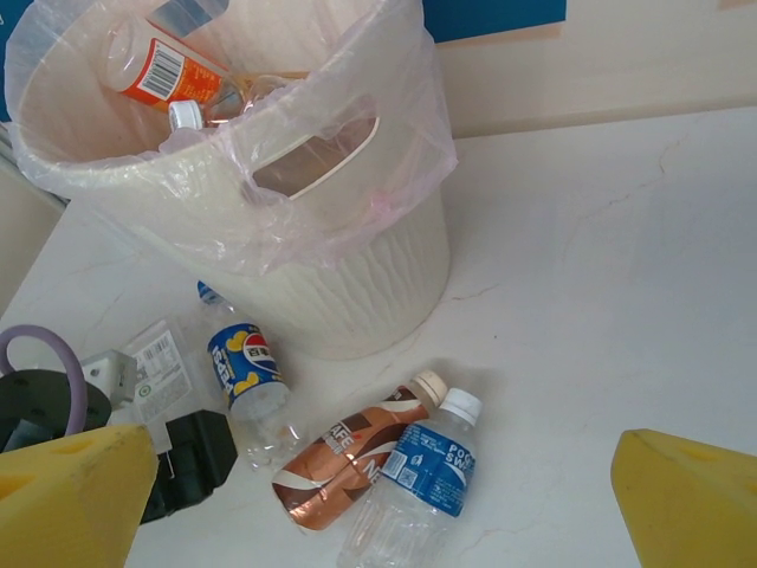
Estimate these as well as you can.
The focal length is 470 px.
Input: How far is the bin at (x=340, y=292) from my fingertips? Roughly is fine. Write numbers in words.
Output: Two hundred fifty-six millimetres.
